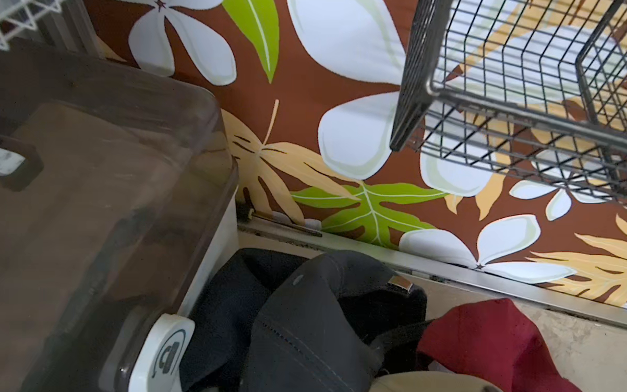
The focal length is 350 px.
From the viewpoint of this photo, the surface at column 144, row 118 is 0.249m away.
The surface at column 145, row 200 has a depth from the camera of 0.222m.
The vector from the surface at column 144, row 118 to the surface at column 216, row 174 has a length of 0.064m.
The estimated depth of the surface at column 565, row 372 from the camera is 0.367m.
As far as I can tell, the surface at column 216, row 174 is 0.292m from the camera.
The vector from the surface at column 565, row 372 to the surface at column 348, row 203 has a length of 0.313m.
Checking the surface at column 189, row 2 against the surface at column 69, row 138, the one with less depth is the surface at column 69, row 138.
The segment joining the surface at column 69, row 138 and the surface at column 145, row 200 has a length of 0.060m.
